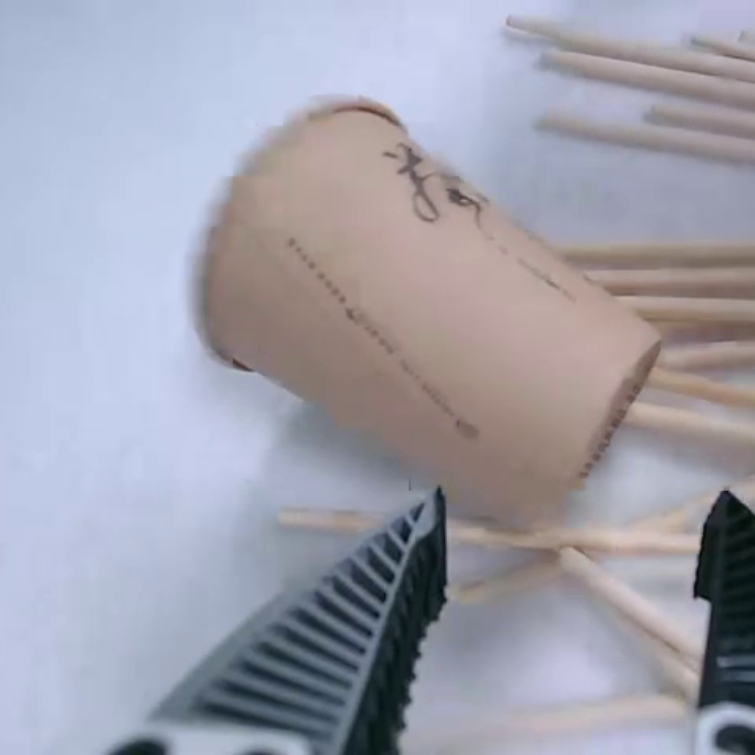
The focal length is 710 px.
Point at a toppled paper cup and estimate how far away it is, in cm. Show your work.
Pixel: (423, 354)
Endpoints: (349, 425), (489, 201)
Span in pixels = sqrt((489 - 349)^2 + (425 - 201)^2) = 264 px
Physical span ≈ 4.9 cm
Depth = focal length * physical span / span in pixels = 710 * 4.9 / 264 = 13.2 cm
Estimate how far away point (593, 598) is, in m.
0.16
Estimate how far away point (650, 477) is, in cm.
16.5
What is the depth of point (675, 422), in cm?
16.5
